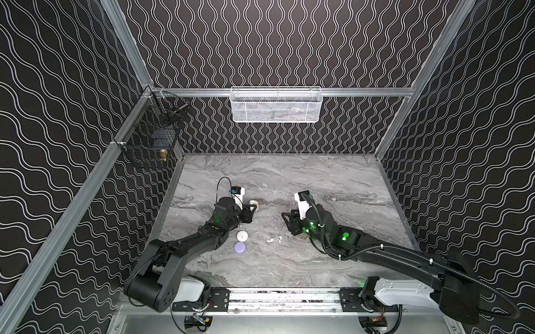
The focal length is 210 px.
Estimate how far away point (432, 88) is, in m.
0.87
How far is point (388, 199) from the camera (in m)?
1.03
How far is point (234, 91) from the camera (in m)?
0.93
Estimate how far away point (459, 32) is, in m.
0.75
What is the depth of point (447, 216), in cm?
76.2
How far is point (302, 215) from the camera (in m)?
0.69
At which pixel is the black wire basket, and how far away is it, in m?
(149, 135), 0.952 m
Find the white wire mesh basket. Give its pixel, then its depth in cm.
(293, 107), 96.7 cm
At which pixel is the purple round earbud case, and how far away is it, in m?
(240, 247), 0.874 m
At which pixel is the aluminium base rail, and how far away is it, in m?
(240, 301), 0.773 m
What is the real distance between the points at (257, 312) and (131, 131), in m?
0.81
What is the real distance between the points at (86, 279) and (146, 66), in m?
0.81
